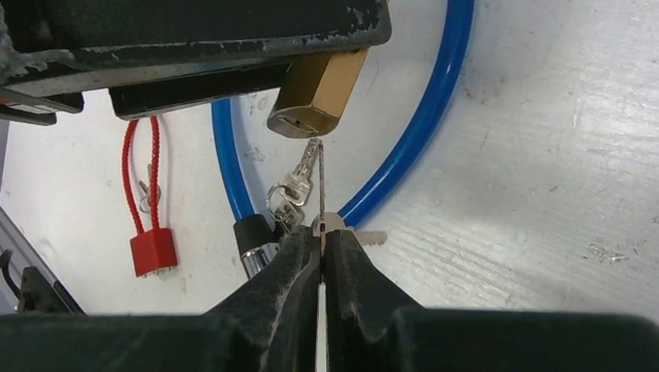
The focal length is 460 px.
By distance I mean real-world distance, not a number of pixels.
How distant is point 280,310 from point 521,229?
0.467ft

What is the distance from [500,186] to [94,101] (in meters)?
0.398

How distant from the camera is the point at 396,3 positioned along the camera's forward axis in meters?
0.231

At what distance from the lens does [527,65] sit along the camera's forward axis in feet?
0.626

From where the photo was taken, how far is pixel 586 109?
17.7 cm

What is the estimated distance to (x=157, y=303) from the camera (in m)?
0.369

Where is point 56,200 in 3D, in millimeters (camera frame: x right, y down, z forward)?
(-300, 16, 499)

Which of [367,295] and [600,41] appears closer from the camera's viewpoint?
[367,295]

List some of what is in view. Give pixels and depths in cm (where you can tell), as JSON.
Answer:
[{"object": "thin silver key", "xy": [320, 209]}, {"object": "blue cable lock", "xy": [441, 79]}, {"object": "red lock", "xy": [152, 248], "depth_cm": 34.3}]

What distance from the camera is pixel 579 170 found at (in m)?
0.178

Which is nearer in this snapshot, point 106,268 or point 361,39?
point 361,39

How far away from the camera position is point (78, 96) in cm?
12.3

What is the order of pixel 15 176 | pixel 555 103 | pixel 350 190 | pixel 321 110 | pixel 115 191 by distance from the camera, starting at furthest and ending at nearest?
1. pixel 15 176
2. pixel 115 191
3. pixel 350 190
4. pixel 555 103
5. pixel 321 110

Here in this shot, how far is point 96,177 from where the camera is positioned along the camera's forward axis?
1.439 ft

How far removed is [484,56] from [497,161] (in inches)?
1.87

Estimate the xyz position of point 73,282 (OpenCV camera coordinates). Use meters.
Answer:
(-0.265, 0.100, 0.471)

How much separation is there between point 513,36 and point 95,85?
0.552 feet

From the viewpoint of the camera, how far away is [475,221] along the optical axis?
0.672 feet
